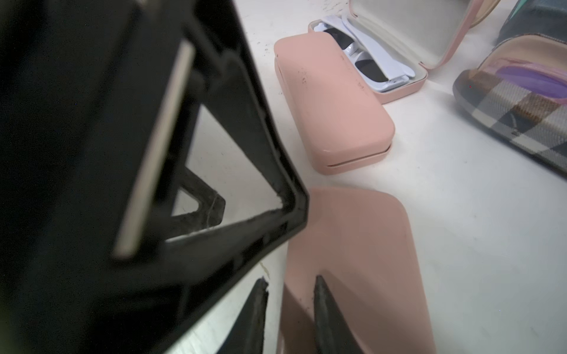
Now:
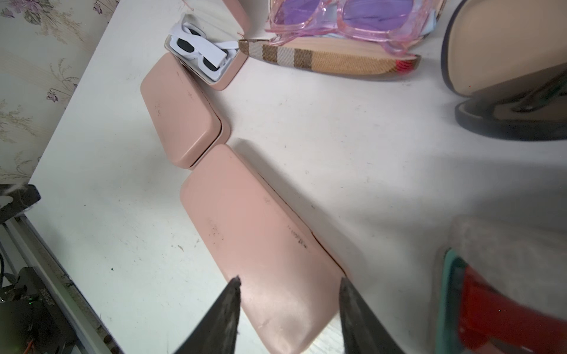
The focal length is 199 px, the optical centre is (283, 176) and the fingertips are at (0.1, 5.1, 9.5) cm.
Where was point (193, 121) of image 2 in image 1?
[366, 119]
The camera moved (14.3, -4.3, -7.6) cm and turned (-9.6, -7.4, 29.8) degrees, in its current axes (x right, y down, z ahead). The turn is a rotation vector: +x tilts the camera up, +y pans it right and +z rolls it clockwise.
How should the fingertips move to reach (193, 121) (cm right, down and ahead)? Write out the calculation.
In image 1: (366, 119)
Lens distortion: small
Without the rotation = (366, 119) rotated by (9.6, 7.4, -29.8) degrees = (350, 31)
Disparity in x = 350 - 193 = 157 px
Pixels from centre = 350 - 283 = 67 px
Depth = (focal length * move right - pixels from centre * move ahead) / disparity = (199 * 14.3 - 67 * (-7.6)) / 157 = (2845.7 - (-509.2)) / 157 = 3354.9 / 157 = 21.4 cm
Right of the camera ~ -9.7 cm
Down from the camera ~ -5.5 cm
Offset = (right, down, depth) - fingertips = (-9.7, -5.5, 21.4) - (0.1, 5.1, 9.5) = (-9.8, -10.6, 11.9) cm
Is that point where the fingertips would close? no
